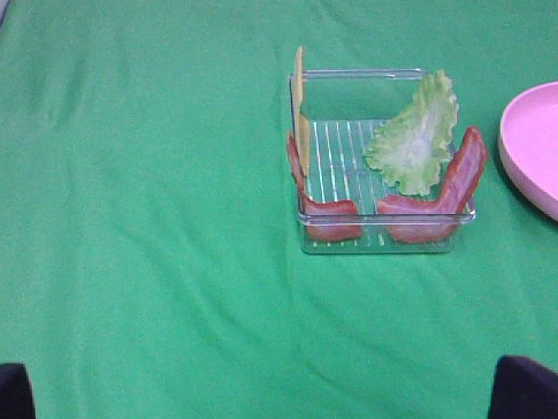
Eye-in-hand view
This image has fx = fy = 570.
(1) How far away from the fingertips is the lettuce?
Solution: 44.5 centimetres
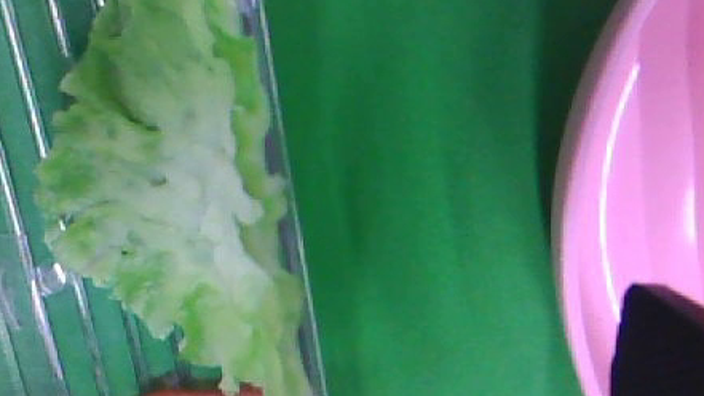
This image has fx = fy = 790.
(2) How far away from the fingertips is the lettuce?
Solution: 8.2 centimetres
